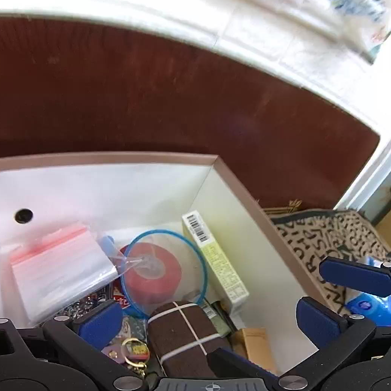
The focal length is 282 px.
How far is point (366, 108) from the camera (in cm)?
48.9
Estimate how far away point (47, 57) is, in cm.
16.0
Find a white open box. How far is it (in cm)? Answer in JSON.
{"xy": [94, 184], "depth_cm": 26.7}
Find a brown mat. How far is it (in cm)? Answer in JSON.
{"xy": [315, 234], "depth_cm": 52.7}
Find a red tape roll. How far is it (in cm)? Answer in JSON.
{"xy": [154, 275], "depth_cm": 28.3}
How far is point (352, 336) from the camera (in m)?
0.079
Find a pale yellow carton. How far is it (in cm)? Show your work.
Pixel: (216, 262)
Edges: (188, 213), (240, 306)
Span in pixels = √((240 - 188)² + (306 - 213)²) = 107 px
Real span ≈ 12.0 cm
Depth = focal length × real span / span in pixels = 282 × 12.0 / 107 = 31.6 cm
